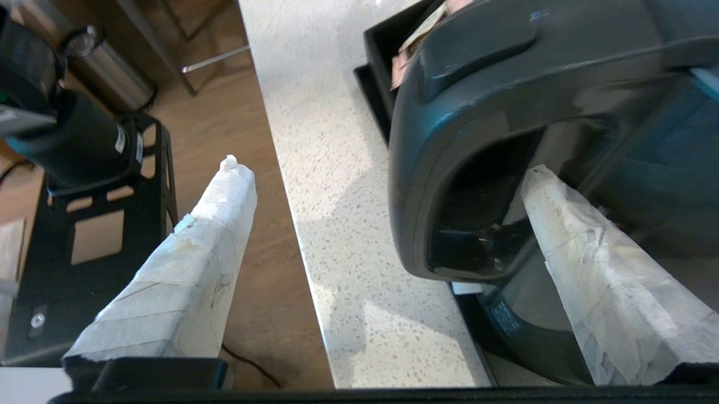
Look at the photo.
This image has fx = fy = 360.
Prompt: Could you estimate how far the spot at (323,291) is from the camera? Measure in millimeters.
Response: 297 mm

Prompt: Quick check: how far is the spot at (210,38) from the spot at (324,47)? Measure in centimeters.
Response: 143.4 cm

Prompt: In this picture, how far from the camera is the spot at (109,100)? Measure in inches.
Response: 54.1 in

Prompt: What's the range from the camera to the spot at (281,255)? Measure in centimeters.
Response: 116.3 cm

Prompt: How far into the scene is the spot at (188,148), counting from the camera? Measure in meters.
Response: 1.375 m

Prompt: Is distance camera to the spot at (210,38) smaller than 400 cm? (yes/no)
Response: Yes

